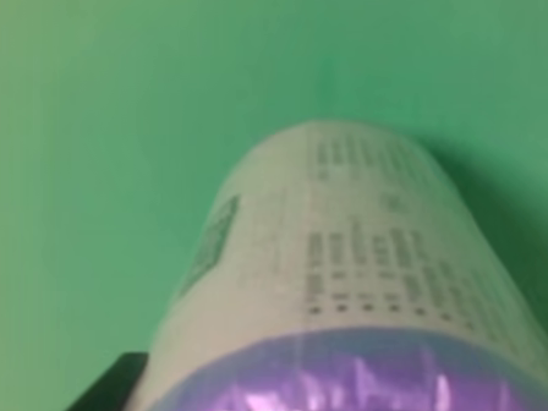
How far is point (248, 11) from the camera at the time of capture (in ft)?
0.57

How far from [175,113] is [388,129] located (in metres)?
0.05

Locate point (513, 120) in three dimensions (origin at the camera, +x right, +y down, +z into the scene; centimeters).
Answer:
(5.9, -2.1, 18.1)

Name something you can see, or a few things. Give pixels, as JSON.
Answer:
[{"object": "can", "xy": [351, 280]}]

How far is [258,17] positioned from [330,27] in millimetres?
17

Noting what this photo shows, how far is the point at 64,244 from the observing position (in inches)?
7.86

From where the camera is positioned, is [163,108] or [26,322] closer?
[163,108]

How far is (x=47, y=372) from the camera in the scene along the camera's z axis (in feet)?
0.70

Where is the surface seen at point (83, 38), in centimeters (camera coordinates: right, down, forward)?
(-4.5, -4.0, 18.0)

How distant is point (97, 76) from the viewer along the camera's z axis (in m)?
0.18

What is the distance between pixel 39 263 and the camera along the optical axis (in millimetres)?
202

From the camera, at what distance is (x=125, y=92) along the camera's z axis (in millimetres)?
184

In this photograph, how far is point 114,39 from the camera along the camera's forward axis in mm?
179

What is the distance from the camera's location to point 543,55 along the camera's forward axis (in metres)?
0.18

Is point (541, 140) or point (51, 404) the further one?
point (51, 404)

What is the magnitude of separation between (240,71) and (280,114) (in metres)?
0.01

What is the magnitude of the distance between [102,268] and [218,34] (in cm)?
7.0
